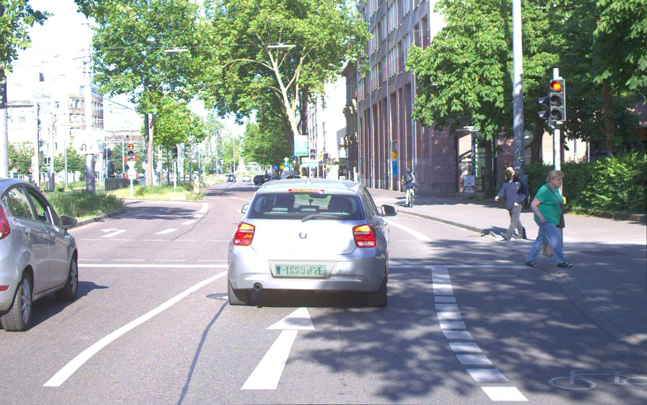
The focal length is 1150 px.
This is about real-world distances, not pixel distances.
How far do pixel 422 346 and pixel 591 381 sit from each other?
1.95 metres

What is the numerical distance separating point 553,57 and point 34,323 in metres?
35.3

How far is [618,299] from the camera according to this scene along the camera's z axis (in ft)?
44.6

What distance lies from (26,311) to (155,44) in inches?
2315

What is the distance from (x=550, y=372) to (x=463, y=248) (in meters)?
14.3

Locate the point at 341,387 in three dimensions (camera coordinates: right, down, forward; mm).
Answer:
(148, 1355, 8346)

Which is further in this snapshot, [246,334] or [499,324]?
[499,324]

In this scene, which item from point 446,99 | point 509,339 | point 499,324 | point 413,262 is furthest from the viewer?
point 446,99

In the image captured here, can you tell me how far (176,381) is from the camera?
28.4 feet

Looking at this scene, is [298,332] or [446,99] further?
[446,99]

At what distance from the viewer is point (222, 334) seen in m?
11.0

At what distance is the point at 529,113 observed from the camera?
4121 centimetres

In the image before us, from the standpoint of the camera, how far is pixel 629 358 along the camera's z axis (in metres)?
9.70

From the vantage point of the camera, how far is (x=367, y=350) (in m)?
10.2

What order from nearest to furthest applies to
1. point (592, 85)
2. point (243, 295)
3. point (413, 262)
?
point (243, 295) → point (413, 262) → point (592, 85)

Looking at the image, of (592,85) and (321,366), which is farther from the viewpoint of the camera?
(592,85)

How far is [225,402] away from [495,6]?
37.9 m

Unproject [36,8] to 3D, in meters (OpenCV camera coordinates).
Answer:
(-6.67, -4.40, 27.04)

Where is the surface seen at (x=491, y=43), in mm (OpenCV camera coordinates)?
(6289, -5658, 42566)

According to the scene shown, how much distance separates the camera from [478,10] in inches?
1736

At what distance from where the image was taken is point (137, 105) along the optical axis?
7518 cm

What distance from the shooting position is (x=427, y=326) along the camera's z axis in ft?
38.0

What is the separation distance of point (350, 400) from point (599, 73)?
3049cm
